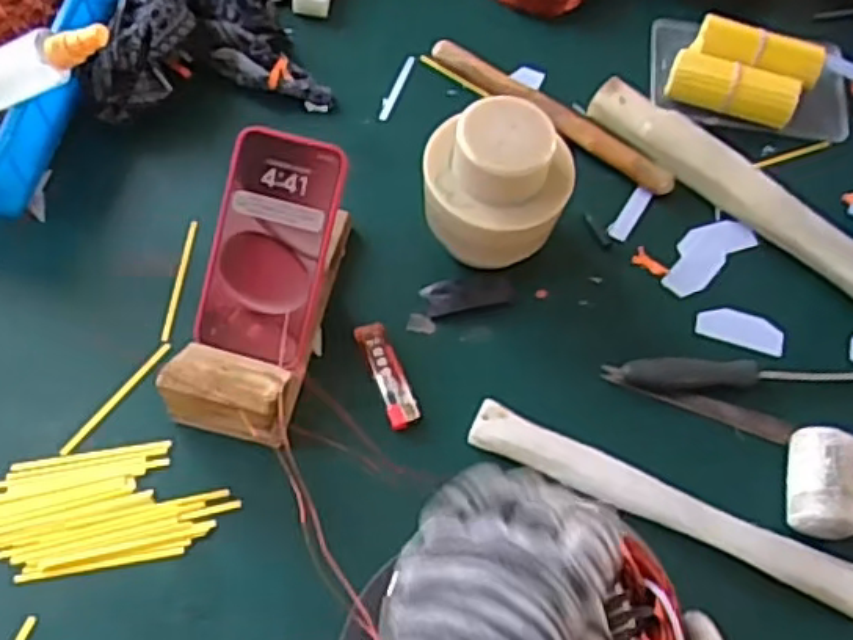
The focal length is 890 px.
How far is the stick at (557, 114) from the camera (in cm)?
78.5
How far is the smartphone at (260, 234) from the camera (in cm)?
64.0
